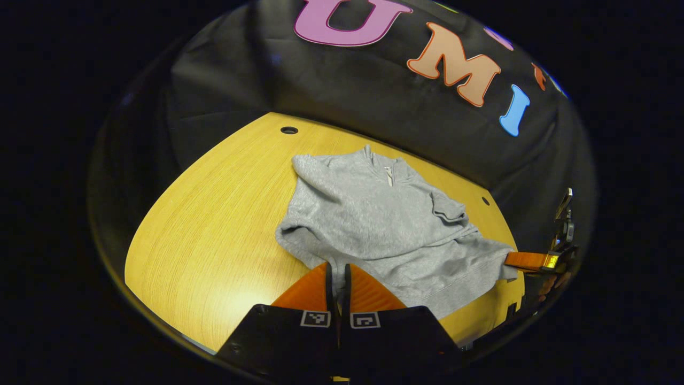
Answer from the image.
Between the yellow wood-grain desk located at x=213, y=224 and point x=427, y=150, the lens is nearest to the yellow wood-grain desk located at x=213, y=224.
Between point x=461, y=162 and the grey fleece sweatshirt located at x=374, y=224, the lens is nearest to the grey fleece sweatshirt located at x=374, y=224.
